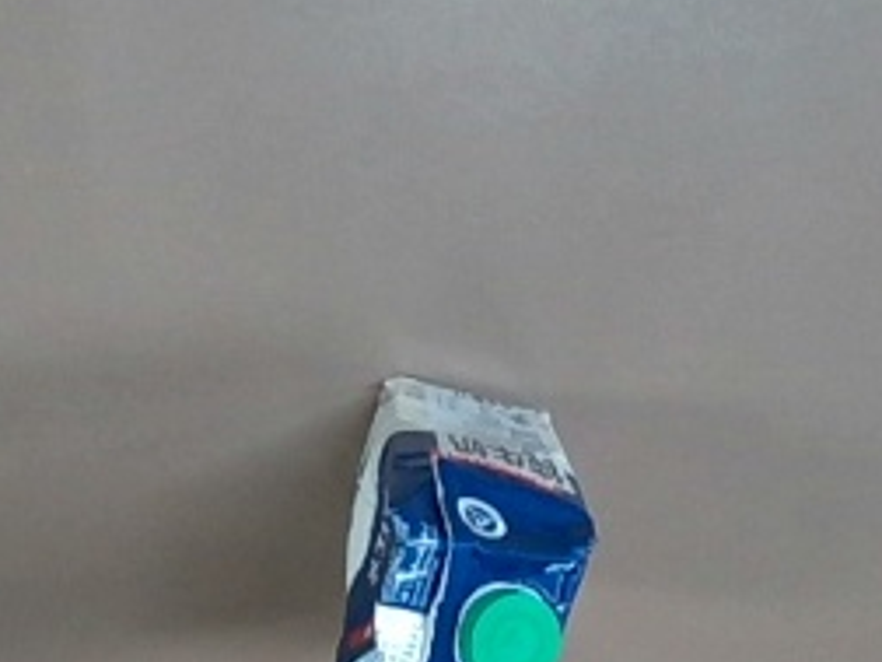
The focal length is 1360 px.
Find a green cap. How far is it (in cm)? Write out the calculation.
Pixel: (509, 628)
Opposite edges: (460, 646), (561, 646)
Apparent span = 561 − 460 = 101 px
True span ≈ 3.2 cm
Distance = focal length × true span ÷ apparent span = 1360 × 3.2 ÷ 101 = 43.1 cm
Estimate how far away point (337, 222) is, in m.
0.593
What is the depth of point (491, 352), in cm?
60.3
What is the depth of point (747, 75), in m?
0.578
